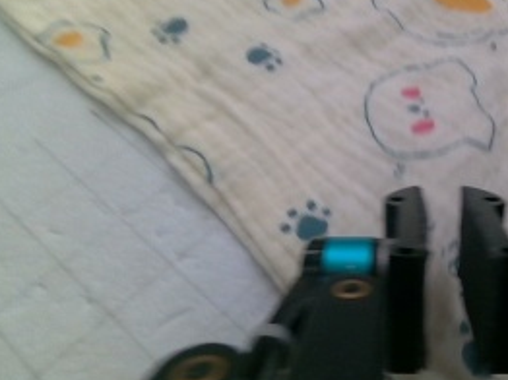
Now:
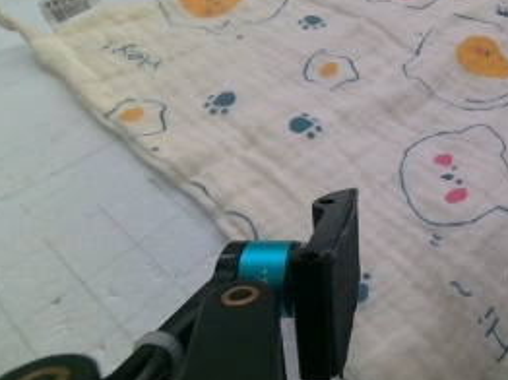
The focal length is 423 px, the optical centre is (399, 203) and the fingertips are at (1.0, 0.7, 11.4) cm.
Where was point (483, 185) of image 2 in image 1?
[452, 118]
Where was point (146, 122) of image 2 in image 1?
[85, 49]
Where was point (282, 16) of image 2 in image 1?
out of view
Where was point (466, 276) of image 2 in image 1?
[430, 207]
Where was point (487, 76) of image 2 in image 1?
[461, 10]
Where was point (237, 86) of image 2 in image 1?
[189, 12]
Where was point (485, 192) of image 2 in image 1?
[454, 125]
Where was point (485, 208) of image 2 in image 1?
[453, 140]
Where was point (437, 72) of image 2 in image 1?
[408, 5]
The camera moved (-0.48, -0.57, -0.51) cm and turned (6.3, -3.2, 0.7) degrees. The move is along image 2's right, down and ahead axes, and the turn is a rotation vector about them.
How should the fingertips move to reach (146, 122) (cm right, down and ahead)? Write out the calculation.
Same point in image 1: (85, 49)
Lens distortion: small
Without the rotation = (85, 49) rotated by (-6.3, 3.2, -0.7) degrees = (128, 108)
Parallax in x = 128 - 146 = -18 px
Pixels from centre = 128 - 399 = -271 px
Depth = (focal length * move right - pixels from centre * move ahead) / parallax = (423 * (-0.48) - (-271) * (-0.51)) / (-18) = (-203.04 - 138.21) / (-18) = -341.25 / (-18) = 19.0 cm
Right of the camera = (x - centre x) * depth / focal length = (146 - 399) * 19.0 / 423 = -11.4 cm
Down from the camera = (y - centre y) * depth / focal length = (122 - 203) * 19.0 / 423 = -3.6 cm
Offset = (right, down, depth) - fingertips = (-11.4, -3.6, 19.0) - (1.0, 0.7, 11.4) = (-12.4, -4.3, 7.6) cm
Would the fingertips close on that exact spot? no
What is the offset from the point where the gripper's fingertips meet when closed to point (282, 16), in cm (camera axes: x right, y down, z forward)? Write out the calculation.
Same point in image 1: out of view, so can't triangulate
Depth by eye ~ 25.5 cm
Right of the camera ~ -7.2 cm
Down from the camera ~ -11.4 cm
Offset = (right, down, depth) - fingertips = (-7.2, -11.4, 25.5) - (1.0, 0.7, 11.4) = (-8.2, -12.1, 14.1) cm
Would the fingertips close on that exact spot? no
